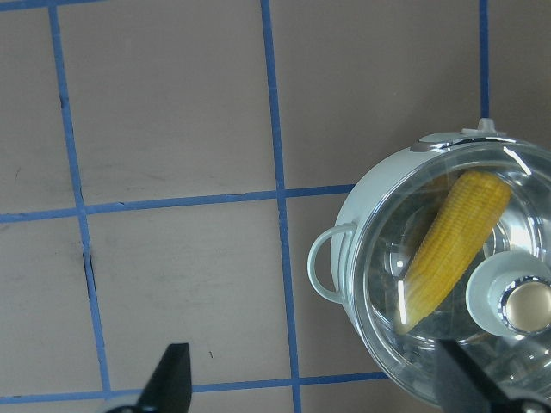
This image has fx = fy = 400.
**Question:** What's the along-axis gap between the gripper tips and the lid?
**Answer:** 219 mm

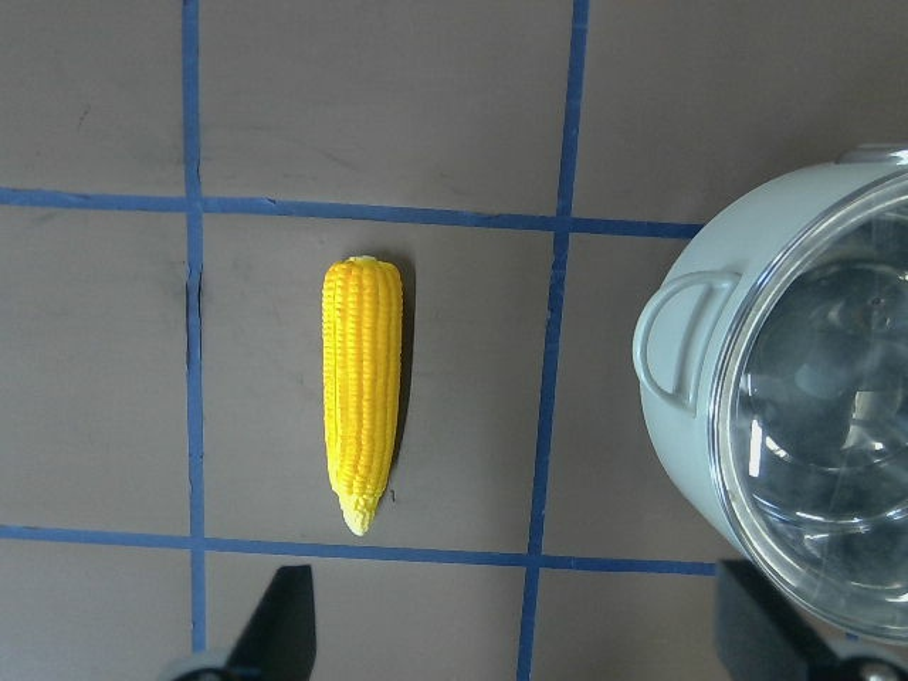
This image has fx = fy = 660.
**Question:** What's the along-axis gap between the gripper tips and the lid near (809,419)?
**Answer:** 227 mm

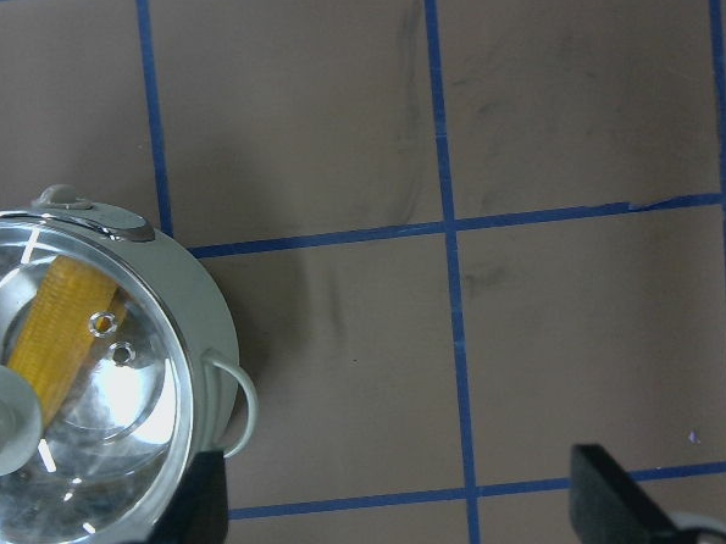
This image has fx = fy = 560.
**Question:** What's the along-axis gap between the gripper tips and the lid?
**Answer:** 241 mm

